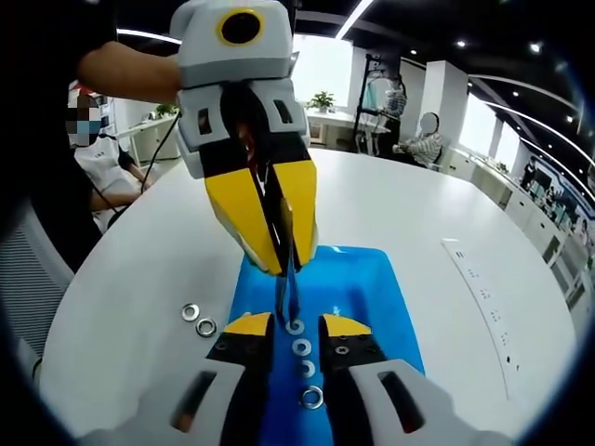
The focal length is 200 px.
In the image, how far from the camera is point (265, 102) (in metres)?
0.10

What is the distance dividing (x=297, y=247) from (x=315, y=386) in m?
0.12

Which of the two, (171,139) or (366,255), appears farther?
(171,139)

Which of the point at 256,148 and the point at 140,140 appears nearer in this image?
the point at 256,148

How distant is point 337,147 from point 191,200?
261.7 cm

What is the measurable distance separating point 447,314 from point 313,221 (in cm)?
21.2

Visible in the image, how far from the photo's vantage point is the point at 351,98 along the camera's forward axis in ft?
11.01

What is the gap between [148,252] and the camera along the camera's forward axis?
7.90 inches

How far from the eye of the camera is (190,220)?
0.26 m

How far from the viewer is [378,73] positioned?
4.066 feet

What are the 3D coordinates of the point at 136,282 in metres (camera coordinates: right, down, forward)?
(-0.186, 0.063, 0.163)

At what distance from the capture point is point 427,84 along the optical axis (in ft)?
8.48

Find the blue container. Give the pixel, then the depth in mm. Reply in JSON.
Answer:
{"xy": [372, 297], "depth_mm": 165}

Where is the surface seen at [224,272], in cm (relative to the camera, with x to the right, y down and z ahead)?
(-7.9, 4.9, 19.7)

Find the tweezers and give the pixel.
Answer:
(295, 295)

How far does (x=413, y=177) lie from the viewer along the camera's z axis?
1.720 feet

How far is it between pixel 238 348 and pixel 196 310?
11.1cm

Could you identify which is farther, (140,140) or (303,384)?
(140,140)

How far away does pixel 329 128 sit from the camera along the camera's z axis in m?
2.50
